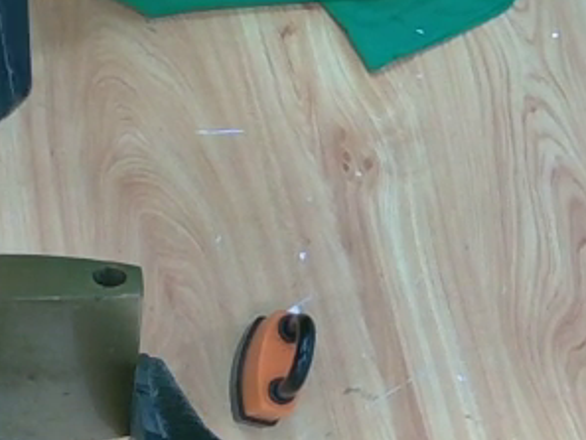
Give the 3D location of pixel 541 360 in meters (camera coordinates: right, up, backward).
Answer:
(0.110, -0.065, -0.427)

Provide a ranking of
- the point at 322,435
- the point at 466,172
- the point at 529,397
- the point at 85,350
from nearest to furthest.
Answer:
the point at 85,350, the point at 322,435, the point at 529,397, the point at 466,172

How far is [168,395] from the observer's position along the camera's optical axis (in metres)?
0.119

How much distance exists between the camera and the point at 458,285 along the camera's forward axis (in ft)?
1.401

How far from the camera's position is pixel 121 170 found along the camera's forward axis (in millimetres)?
397

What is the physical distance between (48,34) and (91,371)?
315mm

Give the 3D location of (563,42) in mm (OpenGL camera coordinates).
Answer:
(132, 90, -486)

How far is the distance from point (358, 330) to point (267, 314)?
1.66 inches

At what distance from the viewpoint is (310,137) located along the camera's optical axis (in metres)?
0.430

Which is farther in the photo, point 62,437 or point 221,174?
point 221,174

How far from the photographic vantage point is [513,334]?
1.402ft

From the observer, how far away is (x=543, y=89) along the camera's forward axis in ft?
1.555

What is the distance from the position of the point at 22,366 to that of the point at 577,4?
434 millimetres

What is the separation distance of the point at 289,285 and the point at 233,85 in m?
0.102

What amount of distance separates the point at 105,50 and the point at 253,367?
0.174 m

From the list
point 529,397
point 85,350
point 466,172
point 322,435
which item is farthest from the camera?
point 466,172

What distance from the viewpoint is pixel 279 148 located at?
42.3cm

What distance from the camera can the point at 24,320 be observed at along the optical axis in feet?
0.395

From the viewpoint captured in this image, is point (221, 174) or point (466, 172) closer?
point (221, 174)

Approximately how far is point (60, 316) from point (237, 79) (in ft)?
1.043

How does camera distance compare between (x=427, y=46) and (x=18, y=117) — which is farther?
(x=427, y=46)

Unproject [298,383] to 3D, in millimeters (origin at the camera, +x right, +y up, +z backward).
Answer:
(1, -61, -323)

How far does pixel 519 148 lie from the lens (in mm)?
459
